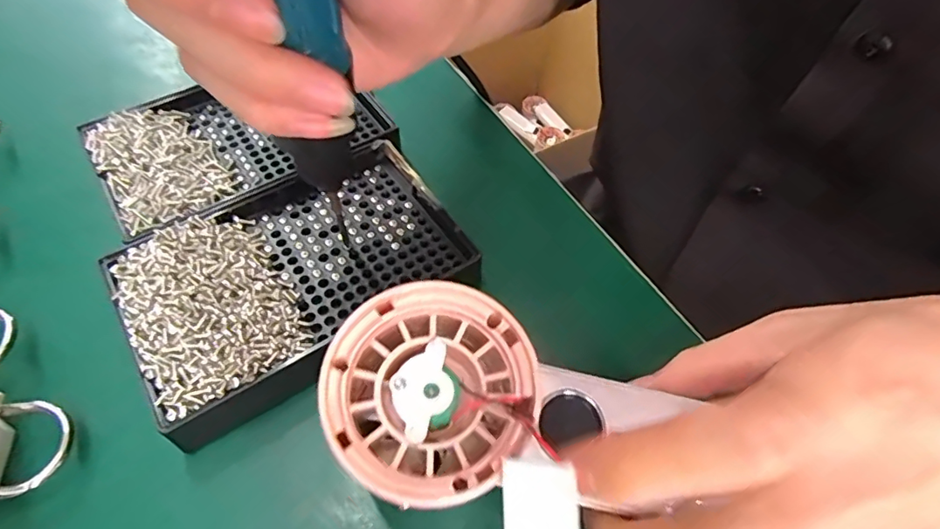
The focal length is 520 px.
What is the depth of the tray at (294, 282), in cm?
22.4
